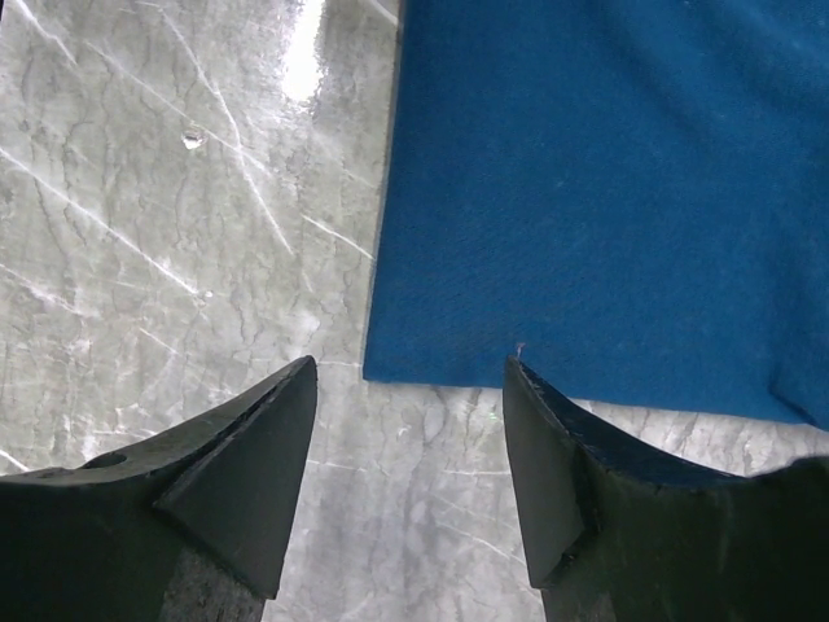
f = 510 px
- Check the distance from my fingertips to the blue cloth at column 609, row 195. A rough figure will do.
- 0.11 m, roughly.
